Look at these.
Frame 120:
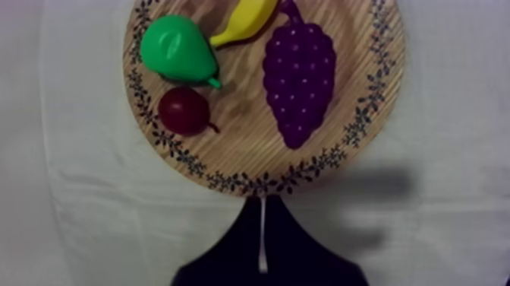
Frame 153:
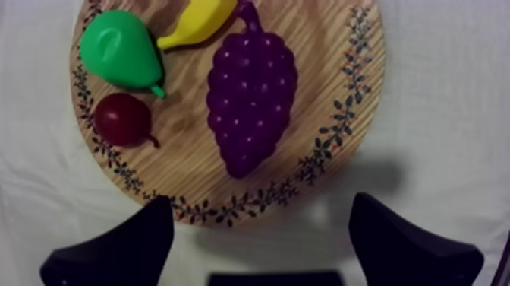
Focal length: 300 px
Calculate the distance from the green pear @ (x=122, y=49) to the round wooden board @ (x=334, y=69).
0.180 meters
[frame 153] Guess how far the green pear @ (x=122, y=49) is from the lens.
0.219 meters
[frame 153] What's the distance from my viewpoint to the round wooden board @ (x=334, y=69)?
0.232 meters
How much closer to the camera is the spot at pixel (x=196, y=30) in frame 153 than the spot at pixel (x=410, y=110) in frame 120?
0.040 meters
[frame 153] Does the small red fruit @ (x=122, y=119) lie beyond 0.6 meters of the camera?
no
